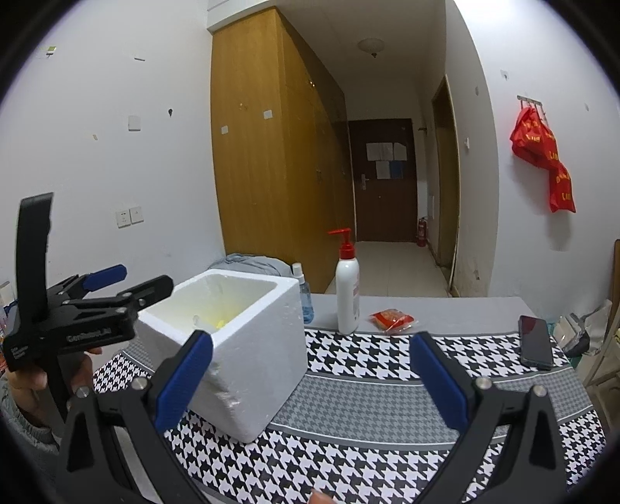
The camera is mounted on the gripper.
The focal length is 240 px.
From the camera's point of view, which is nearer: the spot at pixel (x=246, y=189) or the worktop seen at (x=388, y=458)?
The worktop seen at (x=388, y=458).

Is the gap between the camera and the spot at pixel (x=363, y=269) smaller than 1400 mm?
No.

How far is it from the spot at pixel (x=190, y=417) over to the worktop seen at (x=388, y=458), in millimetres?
About 276 mm.

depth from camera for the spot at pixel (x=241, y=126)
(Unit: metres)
About 1.403 m.

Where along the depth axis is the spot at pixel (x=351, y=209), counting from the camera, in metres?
About 3.626 m.

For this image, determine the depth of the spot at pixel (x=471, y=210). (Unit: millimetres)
About 1449 mm.

